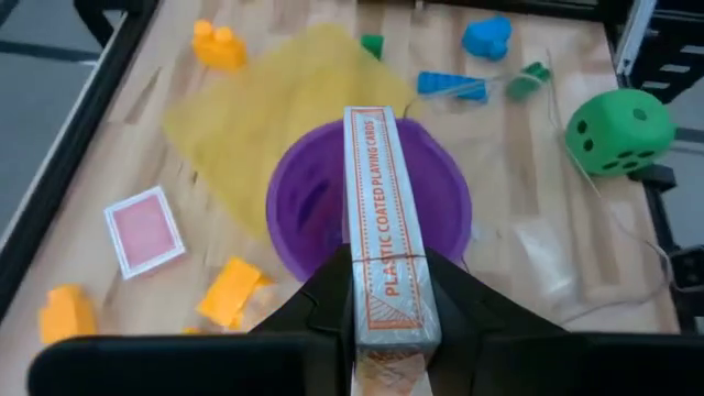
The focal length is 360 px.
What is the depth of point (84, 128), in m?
0.45
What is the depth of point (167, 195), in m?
0.43
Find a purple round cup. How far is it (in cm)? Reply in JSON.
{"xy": [318, 209], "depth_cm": 38.8}
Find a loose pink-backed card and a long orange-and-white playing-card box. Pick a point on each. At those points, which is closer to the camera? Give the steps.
Loose pink-backed card: pixel (143, 229), depth ≈ 39.7 cm
Long orange-and-white playing-card box: pixel (380, 221), depth ≈ 9.8 cm
Depths: 9.8 < 39.7
Closer: long orange-and-white playing-card box
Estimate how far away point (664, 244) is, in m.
0.43
